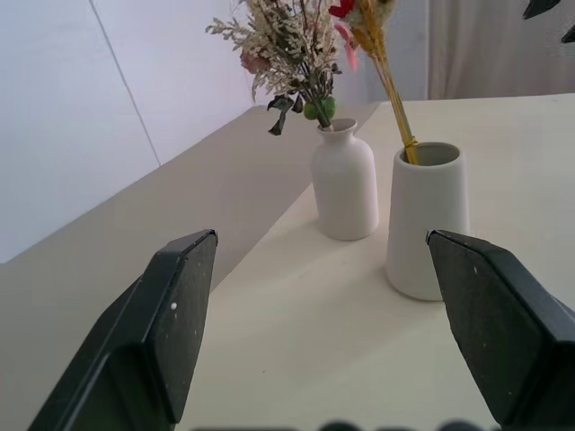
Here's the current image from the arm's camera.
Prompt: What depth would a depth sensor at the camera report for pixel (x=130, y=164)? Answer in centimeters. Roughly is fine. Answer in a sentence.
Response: The camera is 75 cm from pixel (x=130, y=164).

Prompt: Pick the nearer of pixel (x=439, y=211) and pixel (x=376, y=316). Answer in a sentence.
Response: The nearer one is pixel (x=439, y=211).

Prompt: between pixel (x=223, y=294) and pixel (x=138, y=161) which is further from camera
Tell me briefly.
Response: Pixel (x=138, y=161).

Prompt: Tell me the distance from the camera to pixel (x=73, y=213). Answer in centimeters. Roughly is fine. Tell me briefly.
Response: Approximately 67 cm.

